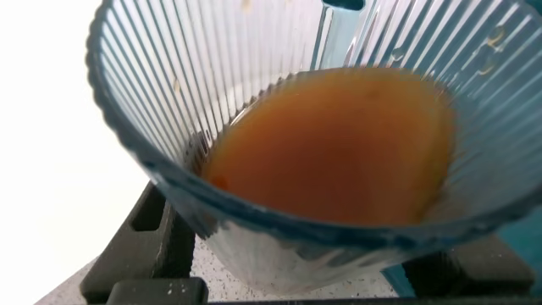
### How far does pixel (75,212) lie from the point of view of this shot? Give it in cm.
I'd estimate 32.5 centimeters.

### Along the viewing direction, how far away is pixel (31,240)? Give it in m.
About 0.326 meters.

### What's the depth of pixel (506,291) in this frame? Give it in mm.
Roughly 65 millimeters.

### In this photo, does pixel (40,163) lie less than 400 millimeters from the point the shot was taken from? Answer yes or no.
Yes

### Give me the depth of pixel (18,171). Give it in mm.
It's roughly 268 millimeters from the lens.

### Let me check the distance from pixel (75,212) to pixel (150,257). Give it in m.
approx 0.325 meters

